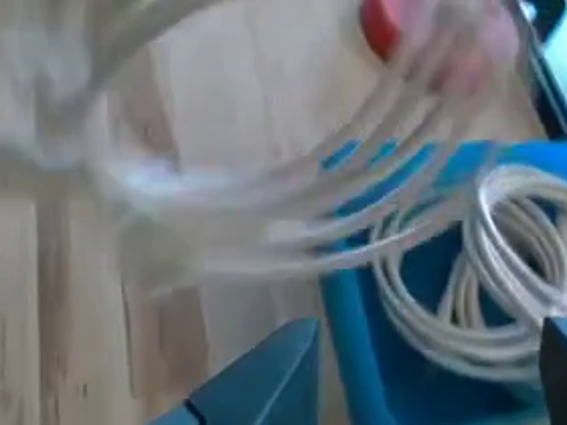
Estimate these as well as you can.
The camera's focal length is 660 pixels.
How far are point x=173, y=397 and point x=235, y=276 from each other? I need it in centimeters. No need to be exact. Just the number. 8
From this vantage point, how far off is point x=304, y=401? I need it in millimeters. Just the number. 90
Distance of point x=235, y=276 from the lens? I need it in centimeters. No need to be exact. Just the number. 42
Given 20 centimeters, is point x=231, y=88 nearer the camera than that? No
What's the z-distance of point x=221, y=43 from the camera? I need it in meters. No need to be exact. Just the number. 0.53
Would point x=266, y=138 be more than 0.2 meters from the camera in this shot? Yes
